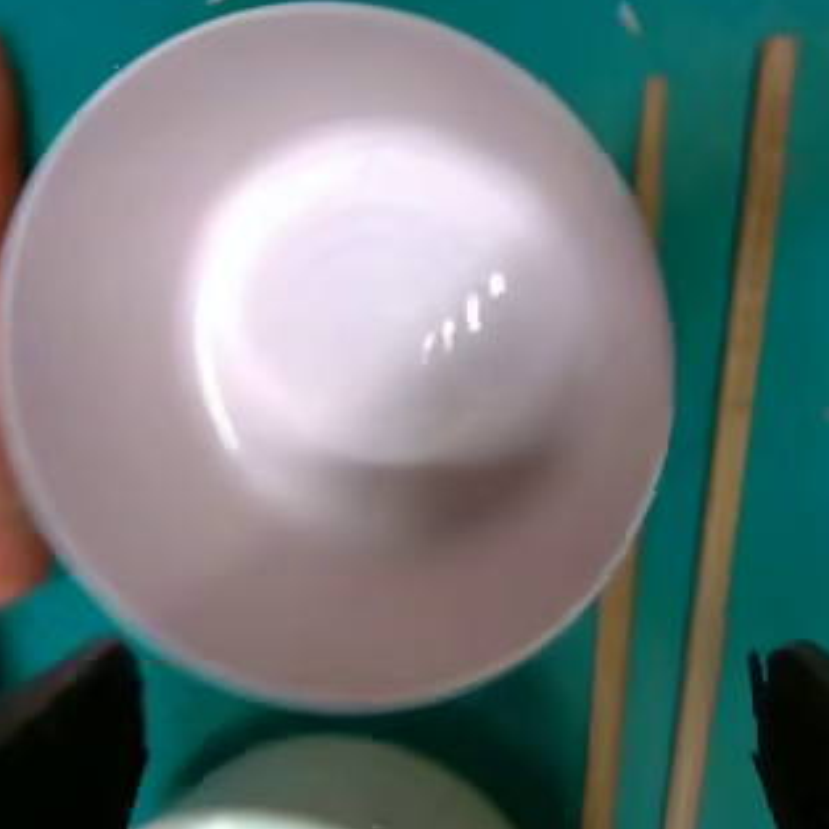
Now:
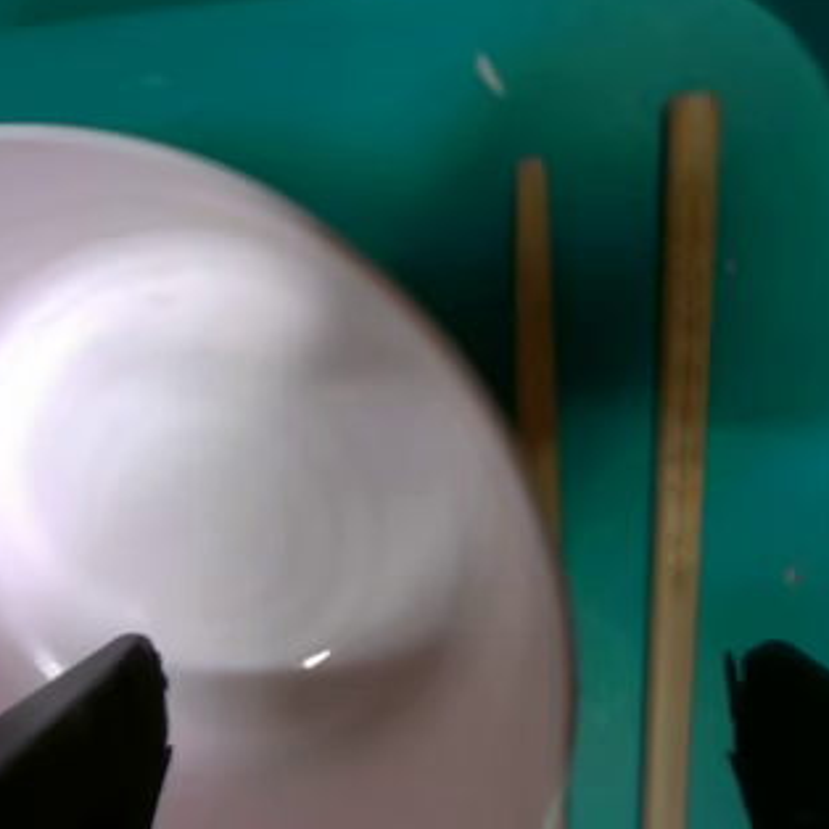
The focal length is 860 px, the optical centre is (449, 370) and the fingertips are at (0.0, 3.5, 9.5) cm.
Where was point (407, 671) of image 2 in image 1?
[516, 475]
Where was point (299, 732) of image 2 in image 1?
[419, 517]
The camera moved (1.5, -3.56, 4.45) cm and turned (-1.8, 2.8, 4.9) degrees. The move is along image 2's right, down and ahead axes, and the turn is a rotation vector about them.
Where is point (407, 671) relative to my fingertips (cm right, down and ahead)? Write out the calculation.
Same point in image 1: (516, 475)
Lens distortion: small
With the camera's turn undone = (516, 475) rotated by (1.8, -2.8, -4.9) degrees = (481, 443)
Disparity in y = 443 − 671 = -228 px
Pixels from centre = 443 − 370 = 73 px
Depth = (focal length × move down − pixels from centre × move ahead) / disparity = (860 × (-3.56) − 73 × 4.45) / (-228) = (-3061.6 − 324.85) / (-228) = -3386.45 / (-228) = 14.9 cm
Right of the camera = (x − centre x) × depth / focal length = (407 − 449) × 14.9 / 860 = -0.7 cm
Down from the camera = (y − centre y) × depth / focal length = (671 − 370) × 14.9 / 860 = 5.2 cm
From the fingertips = (right, down, depth) − fingertips = (-0.7, 5.2, 14.9) − (0.0, 3.5, 9.5) = (-0.7, 1.7, 5.4) cm
Between the fingers? no
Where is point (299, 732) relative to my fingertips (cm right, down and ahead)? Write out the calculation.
Same point in image 1: (419, 517)
Lens distortion: small
With the camera's turn undone = (419, 517) rotated by (1.8, -2.8, -4.9) degrees = (389, 494)
Disparity in y = 494 − 732 = -238 px
Pixels from centre = 494 − 370 = 124 px
Depth = (focal length × move down − pixels from centre × move ahead) / disparity = (860 × (-3.56) − 124 × 4.45) / (-238) = (-3061.6 − 551.8) / (-238) = -3613.4 / (-238) = 15.2 cm
Right of the camera = (x − centre x) × depth / focal length = (299 − 449) × 15.2 / 860 = -2.7 cm
Down from the camera = (y − centre y) × depth / focal length = (732 − 370) × 15.2 / 860 = 6.4 cm
From the fingertips = (right, down, depth) − fingertips = (-2.7, 6.4, 15.2) − (0.0, 3.5, 9.5) = (-2.7, 2.9, 5.7) cm
Between the fingers? no
